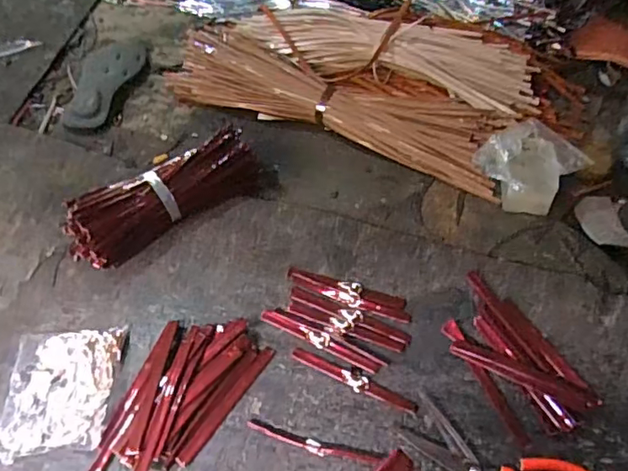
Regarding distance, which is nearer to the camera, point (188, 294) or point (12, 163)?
point (188, 294)

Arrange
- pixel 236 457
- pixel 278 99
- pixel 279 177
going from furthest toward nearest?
pixel 278 99
pixel 279 177
pixel 236 457

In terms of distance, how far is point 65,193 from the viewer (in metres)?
0.741

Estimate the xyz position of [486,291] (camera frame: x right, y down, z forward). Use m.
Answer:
(0.197, 0.064, 0.634)

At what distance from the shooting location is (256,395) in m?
0.581

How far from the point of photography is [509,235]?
0.698 m

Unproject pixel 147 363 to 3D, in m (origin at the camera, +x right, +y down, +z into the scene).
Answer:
(-0.179, 0.139, 0.596)

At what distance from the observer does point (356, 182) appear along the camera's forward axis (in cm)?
77.2

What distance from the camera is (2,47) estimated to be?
0.952 meters

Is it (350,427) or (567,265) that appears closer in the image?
(350,427)

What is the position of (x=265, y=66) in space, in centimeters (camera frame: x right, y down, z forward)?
(-7.6, -26.5, 86.3)

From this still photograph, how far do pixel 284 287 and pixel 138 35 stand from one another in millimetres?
612

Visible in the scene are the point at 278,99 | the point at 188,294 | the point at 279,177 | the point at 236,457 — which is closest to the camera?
the point at 236,457

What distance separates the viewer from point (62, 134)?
2.678 feet

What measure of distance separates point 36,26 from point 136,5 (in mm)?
185

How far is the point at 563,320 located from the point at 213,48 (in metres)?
0.641

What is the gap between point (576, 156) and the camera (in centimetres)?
73.5

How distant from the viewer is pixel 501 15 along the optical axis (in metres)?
0.907

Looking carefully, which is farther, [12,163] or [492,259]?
[12,163]

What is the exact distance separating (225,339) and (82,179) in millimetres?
336

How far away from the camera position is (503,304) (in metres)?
0.623

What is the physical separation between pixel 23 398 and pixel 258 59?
0.576m

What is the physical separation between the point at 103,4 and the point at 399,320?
0.857 meters
